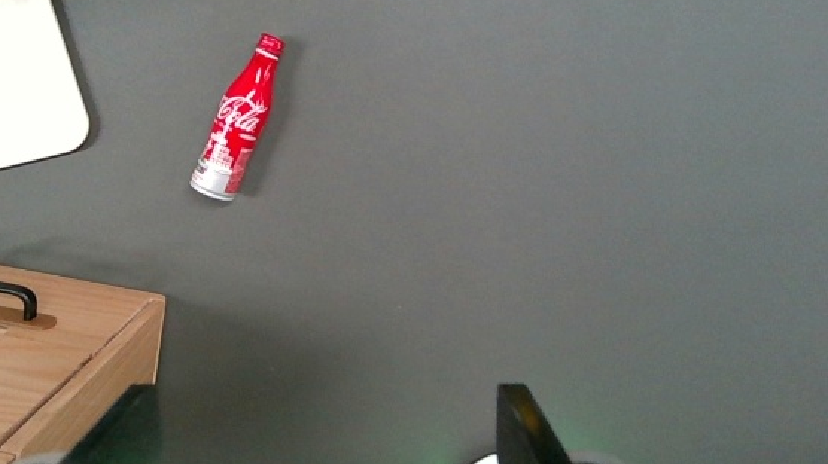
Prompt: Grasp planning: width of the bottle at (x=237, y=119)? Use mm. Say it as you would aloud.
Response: Fifty-one millimetres.

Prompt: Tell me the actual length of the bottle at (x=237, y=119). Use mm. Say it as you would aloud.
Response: One hundred eighty-seven millimetres.

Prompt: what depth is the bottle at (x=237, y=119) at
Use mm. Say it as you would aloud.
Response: Six hundred four millimetres.

